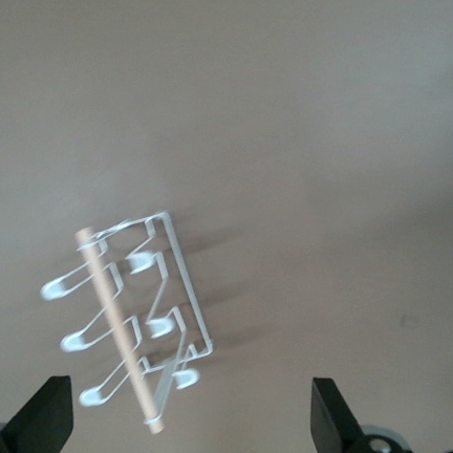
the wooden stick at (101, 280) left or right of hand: left
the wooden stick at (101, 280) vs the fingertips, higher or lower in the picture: higher
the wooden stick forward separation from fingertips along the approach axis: 27.8 cm
